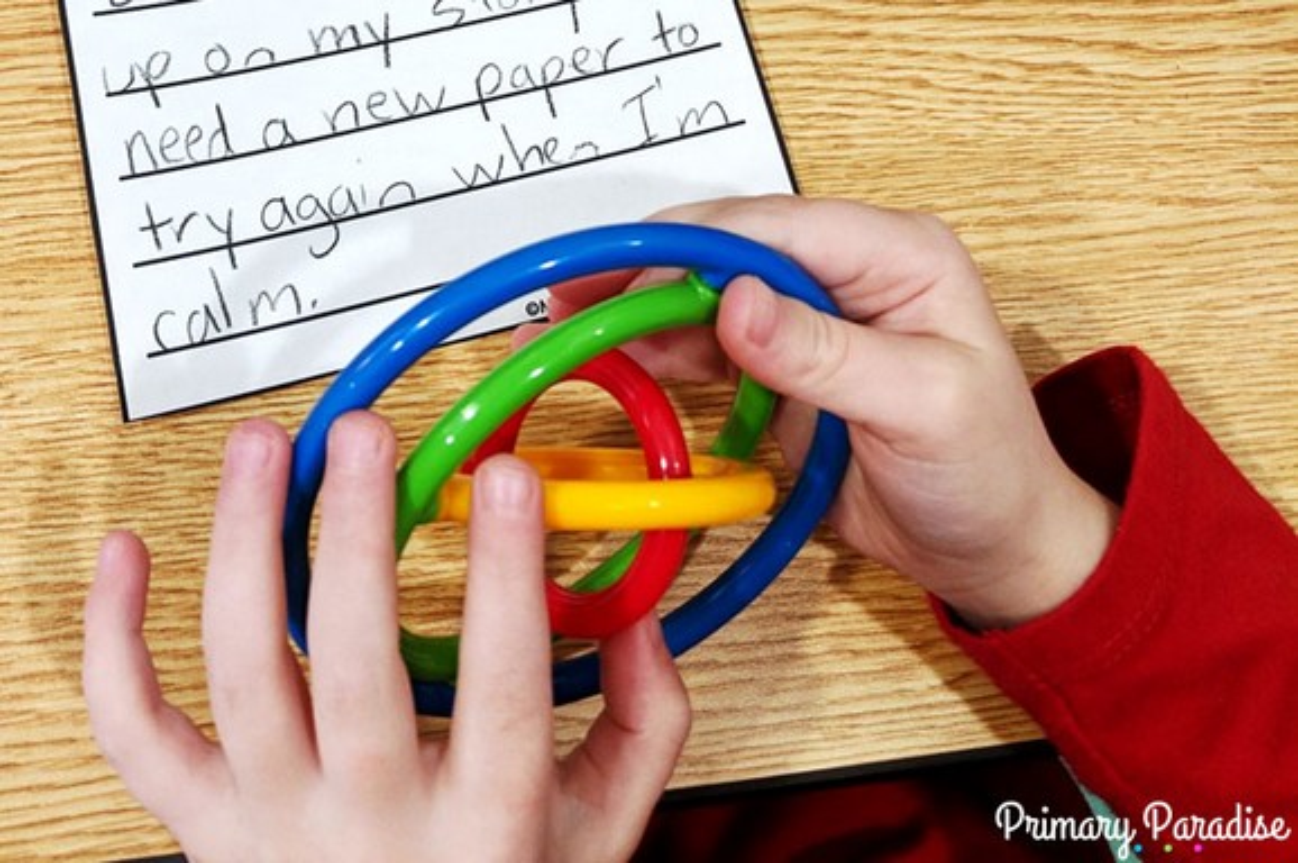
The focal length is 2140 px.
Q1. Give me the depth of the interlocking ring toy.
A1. About 0.367m.

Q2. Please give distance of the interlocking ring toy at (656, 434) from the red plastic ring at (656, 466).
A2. About 0.005m.

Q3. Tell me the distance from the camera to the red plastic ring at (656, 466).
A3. About 0.366m.

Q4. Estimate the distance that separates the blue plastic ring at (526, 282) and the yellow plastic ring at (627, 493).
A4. About 0.038m.

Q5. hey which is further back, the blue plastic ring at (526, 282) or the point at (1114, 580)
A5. The point at (1114, 580).

